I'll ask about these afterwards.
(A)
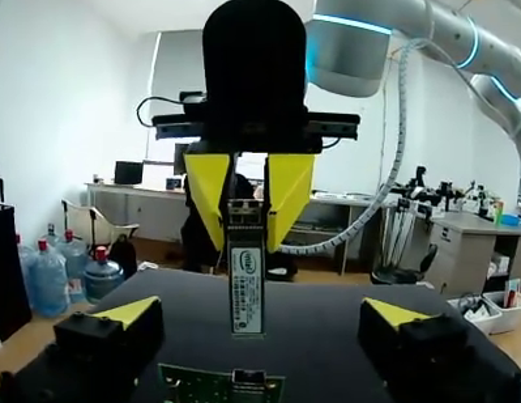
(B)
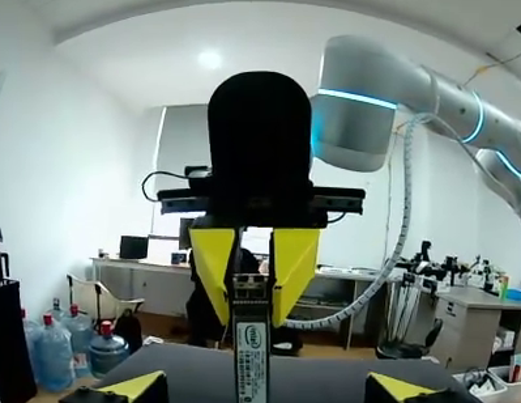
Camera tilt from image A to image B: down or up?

Up

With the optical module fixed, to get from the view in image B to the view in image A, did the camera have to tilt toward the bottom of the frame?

Yes

